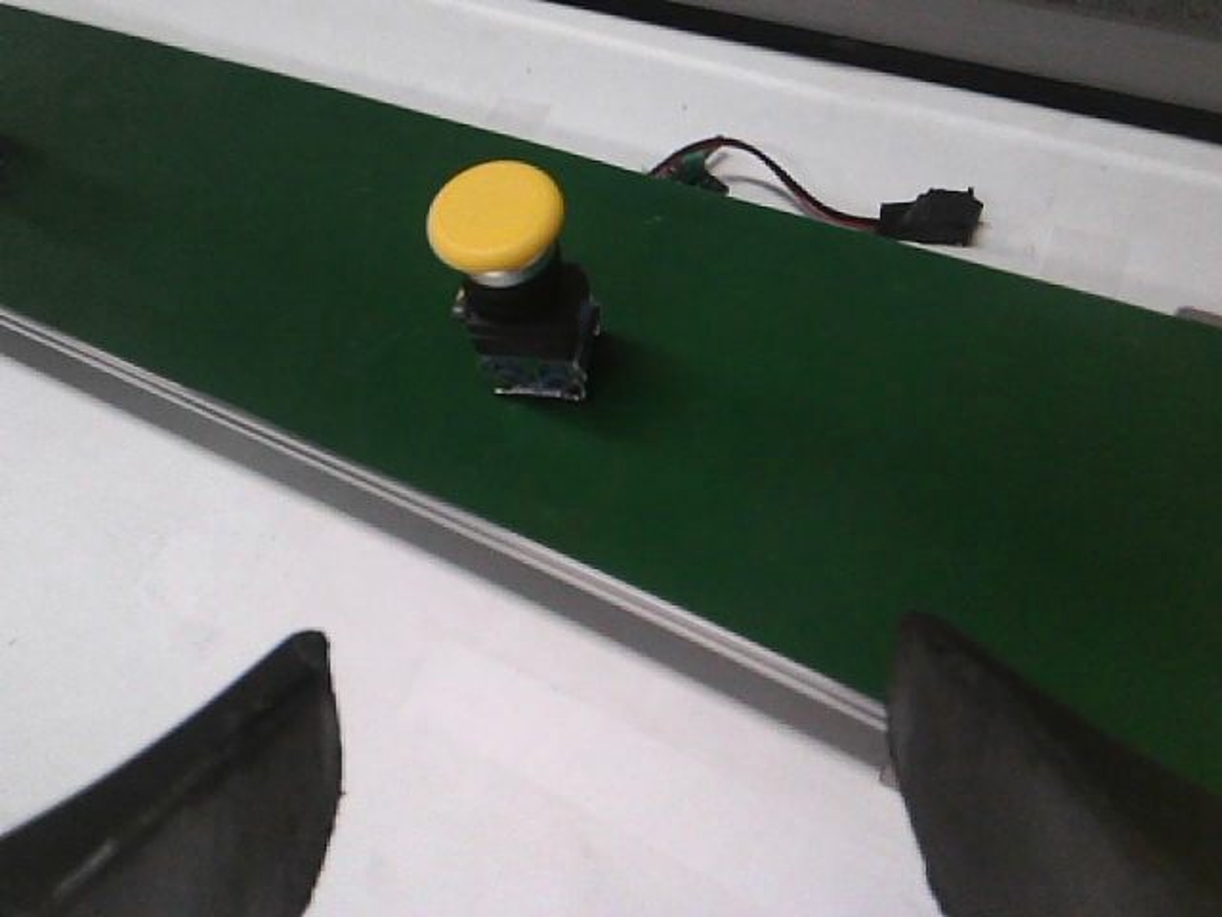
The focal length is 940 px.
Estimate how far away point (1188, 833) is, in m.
0.068
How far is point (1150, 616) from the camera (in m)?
0.248
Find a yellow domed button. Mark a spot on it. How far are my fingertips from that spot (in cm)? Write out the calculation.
Where the fingertips would meet: pixel (629, 694), depth ≈ 11.7 cm
Yellow domed button: pixel (499, 214), depth ≈ 24.1 cm
Ahead = object depth − fingertip depth = 24.1 − 11.7 = 12.4 cm
Right of the fingertips ≈ -3.0 cm
Down from the fingertips ≈ -8.9 cm
Distance = √(ahead² + right² + down²) = √(12.4² + (-3.0)² + (-8.9)²) = 15.6 cm
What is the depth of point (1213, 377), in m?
0.278
